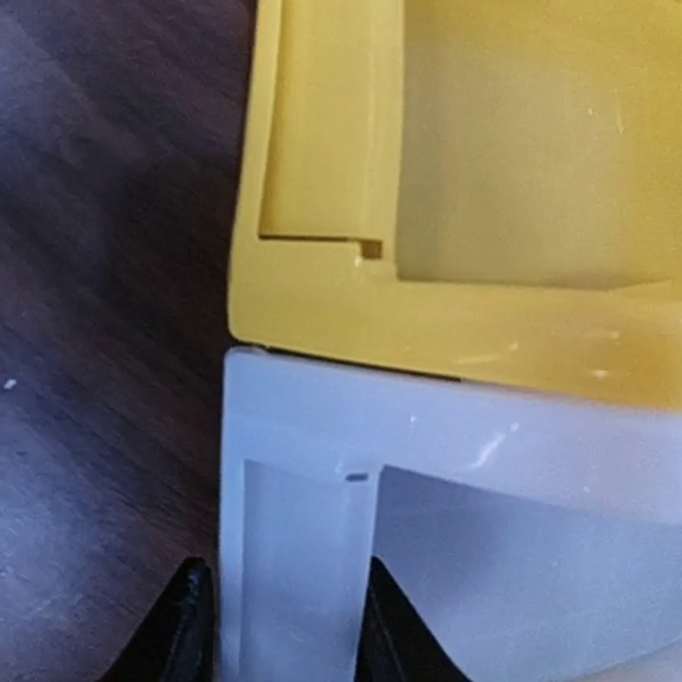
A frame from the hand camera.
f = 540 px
Question: Would you be wrong to say the yellow bin located at 509,161 is in neither the centre nor the right of the picture?
(1) yes
(2) no
Answer: 1

Question: If this photo were flipped top-to-bottom, on which side of centre would the white bin located at 569,539 be: right or left?
(1) right
(2) left
Answer: 1

